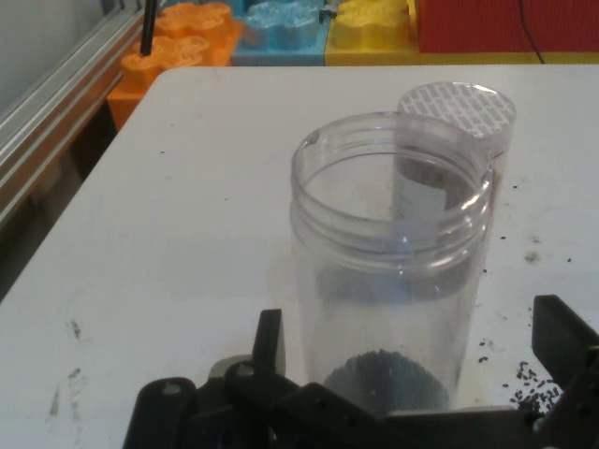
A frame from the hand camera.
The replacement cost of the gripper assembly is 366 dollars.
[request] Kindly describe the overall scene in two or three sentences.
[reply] A transparent, open-topped container with a small mound of dark grains inside stands near the black fingers of a gripper. Another clear container with a patterned top is behind it, and some dark grains are scattered to the right. Large orange, blue and yellow block-like objects and a red surface are visible in the background.
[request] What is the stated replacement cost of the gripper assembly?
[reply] The stated replacement cost of the gripper assembly is 366 dollars.
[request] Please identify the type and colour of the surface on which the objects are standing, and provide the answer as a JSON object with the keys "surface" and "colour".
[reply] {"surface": "table", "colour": "white"}
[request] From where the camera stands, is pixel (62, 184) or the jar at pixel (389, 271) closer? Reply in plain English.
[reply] Looks like the jar at pixel (389, 271).
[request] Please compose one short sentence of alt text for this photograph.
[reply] An open, clear container stands between black gripper fingers, with another container behind it.
